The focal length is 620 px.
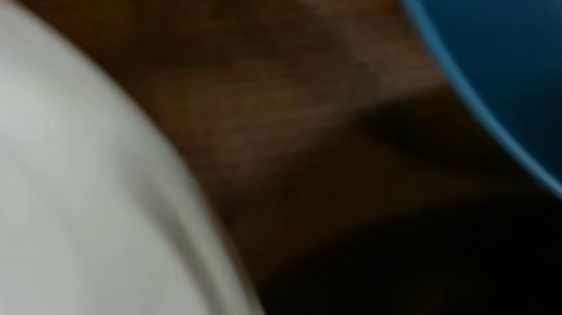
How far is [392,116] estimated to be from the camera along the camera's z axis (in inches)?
5.88

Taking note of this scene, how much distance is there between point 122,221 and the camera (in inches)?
5.78

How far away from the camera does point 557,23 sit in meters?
0.14

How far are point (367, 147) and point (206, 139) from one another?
1.49 inches

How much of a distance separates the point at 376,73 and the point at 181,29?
0.150 ft

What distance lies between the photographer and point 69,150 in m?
0.14

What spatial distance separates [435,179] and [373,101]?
0.083 feet

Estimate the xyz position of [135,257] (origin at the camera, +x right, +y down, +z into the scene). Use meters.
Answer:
(-0.036, 0.025, 0.151)

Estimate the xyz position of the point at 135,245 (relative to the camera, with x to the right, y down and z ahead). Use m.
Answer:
(-0.036, 0.022, 0.150)

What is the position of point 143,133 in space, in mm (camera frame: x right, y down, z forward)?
(-32, -5, 140)

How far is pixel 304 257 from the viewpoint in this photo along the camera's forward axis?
6.29 inches

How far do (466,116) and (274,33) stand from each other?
0.05 metres

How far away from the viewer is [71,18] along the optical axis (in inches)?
5.16

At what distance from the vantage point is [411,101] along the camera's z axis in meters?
0.15

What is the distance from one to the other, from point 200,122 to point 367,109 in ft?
0.13

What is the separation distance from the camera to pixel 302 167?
151 millimetres

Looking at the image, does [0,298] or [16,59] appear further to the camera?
[0,298]

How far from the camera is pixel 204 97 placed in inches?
5.58
